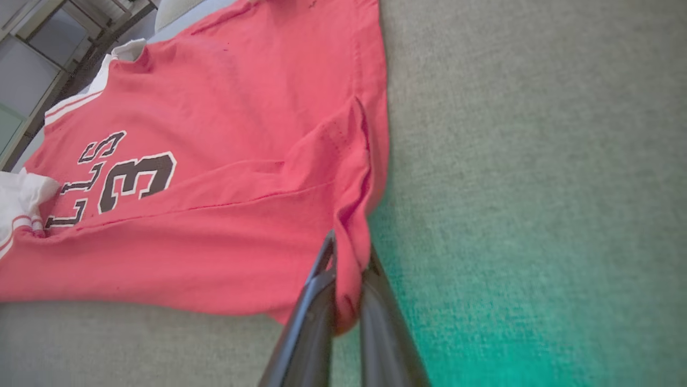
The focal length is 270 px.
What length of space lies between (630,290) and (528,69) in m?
0.085

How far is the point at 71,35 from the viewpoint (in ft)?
6.114

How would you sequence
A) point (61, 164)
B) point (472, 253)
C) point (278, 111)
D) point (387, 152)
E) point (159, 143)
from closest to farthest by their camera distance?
point (472, 253) < point (387, 152) < point (278, 111) < point (159, 143) < point (61, 164)

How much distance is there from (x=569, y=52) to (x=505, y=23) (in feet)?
0.099

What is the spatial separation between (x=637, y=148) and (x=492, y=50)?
6.4cm

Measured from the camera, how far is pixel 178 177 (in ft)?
0.524

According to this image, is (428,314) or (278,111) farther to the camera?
(278,111)

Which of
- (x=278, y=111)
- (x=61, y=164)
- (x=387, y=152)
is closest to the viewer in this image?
(x=387, y=152)

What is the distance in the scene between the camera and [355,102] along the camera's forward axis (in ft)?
0.384

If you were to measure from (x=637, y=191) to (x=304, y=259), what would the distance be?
11.6 cm

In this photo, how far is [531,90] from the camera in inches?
3.87

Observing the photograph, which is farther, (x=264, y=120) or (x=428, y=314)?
(x=264, y=120)

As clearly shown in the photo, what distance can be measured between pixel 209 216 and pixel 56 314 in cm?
16.7

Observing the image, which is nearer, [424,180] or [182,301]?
[424,180]

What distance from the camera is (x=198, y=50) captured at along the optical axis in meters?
0.196

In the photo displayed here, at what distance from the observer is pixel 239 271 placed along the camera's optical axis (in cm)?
12.2

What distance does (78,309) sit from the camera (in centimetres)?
17.1

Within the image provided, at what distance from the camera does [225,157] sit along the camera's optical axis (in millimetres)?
149

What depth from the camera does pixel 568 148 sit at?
0.088 m

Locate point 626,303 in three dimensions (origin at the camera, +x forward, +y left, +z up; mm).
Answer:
(72, -81, -26)

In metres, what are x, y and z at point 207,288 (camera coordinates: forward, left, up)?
(0.127, 0.066, -0.036)

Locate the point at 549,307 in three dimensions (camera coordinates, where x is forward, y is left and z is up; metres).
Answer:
(0.079, -0.063, -0.029)

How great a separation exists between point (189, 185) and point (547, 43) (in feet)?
0.593
